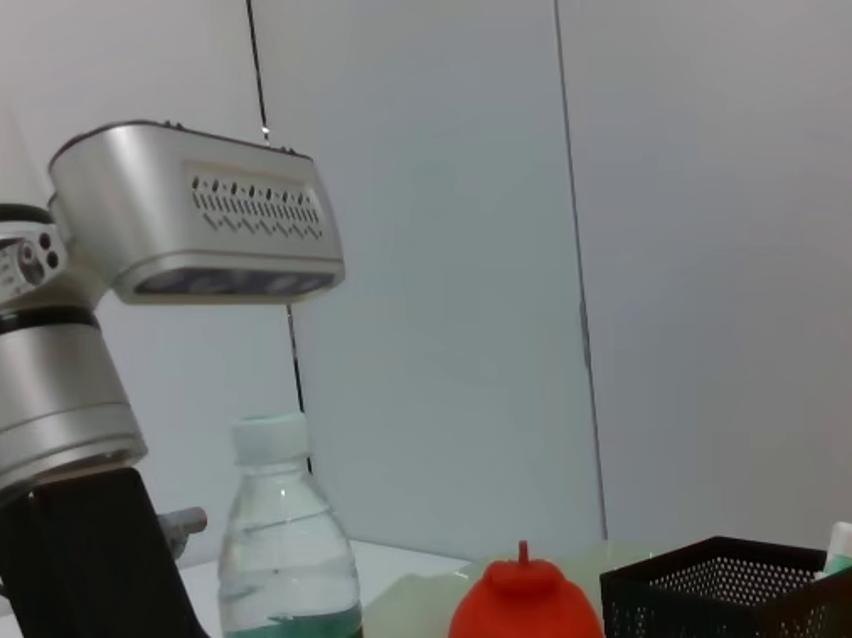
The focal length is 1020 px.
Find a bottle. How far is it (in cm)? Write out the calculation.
Pixel: (287, 568)
Edges: (222, 621), (360, 607)
Apparent span = sqrt((360 - 222)^2 + (621 - 607)^2) = 139 px
Physical span: about 5.7 cm
Depth = focal length * physical span / apparent span = 1020 * 5.7 / 139 = 41.8 cm
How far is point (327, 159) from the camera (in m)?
0.930
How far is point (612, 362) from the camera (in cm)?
71.6
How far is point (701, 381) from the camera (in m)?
0.662
